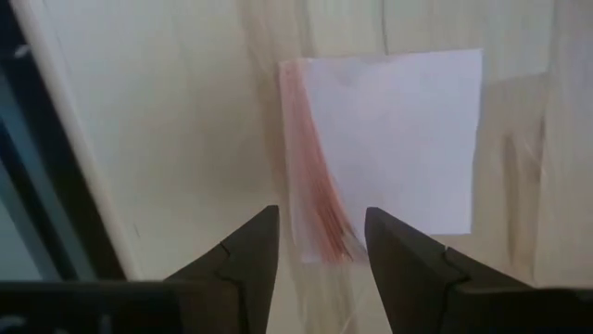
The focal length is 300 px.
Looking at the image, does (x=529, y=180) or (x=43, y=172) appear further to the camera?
(x=529, y=180)

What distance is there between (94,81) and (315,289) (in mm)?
122

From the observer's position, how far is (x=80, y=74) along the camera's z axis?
102 mm

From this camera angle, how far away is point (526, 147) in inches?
5.03

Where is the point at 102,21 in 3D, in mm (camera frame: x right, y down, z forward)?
(-63, -47, 98)

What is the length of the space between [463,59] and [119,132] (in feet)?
0.429

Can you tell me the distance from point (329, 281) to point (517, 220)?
9.2cm

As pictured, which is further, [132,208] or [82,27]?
[132,208]

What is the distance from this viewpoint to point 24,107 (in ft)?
0.331

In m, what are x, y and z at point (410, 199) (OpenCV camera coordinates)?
(0.049, 0.014, 0.128)

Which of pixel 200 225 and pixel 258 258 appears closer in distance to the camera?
pixel 258 258

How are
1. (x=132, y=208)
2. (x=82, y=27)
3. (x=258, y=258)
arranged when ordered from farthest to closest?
(x=132, y=208) > (x=82, y=27) > (x=258, y=258)

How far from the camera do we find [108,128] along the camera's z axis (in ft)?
0.354

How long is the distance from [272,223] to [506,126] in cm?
10.8

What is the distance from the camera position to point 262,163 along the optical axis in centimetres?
11.8

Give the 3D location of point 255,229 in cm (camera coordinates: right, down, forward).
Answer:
(-1.0, 1.6, 7.7)

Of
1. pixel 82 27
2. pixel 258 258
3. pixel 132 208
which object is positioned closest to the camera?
pixel 258 258

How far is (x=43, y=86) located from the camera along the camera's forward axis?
0.102 m

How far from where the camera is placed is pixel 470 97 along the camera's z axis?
11.6 cm

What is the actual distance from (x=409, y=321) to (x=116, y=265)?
11.6cm

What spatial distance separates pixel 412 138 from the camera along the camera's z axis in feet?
0.395

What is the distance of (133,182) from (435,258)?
0.106 m

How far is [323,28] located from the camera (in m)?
0.105
